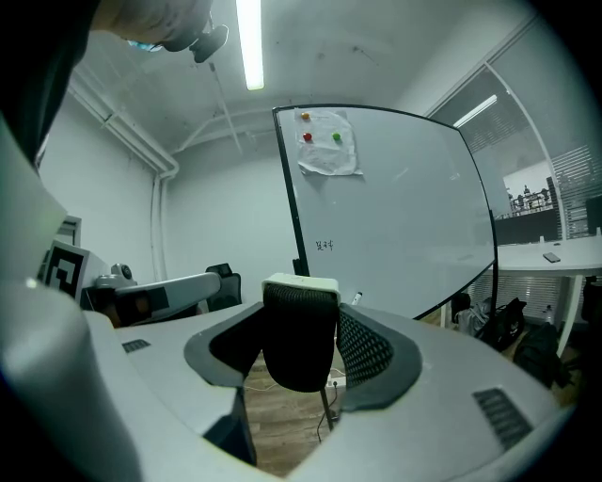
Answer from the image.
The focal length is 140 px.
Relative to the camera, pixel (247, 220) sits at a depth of 2.1 m.
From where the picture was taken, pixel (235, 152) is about 2.1 m away.
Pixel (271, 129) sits 2.0 m from the camera.
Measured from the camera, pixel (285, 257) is 2.1 m away.
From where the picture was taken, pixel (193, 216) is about 2.0 m away.
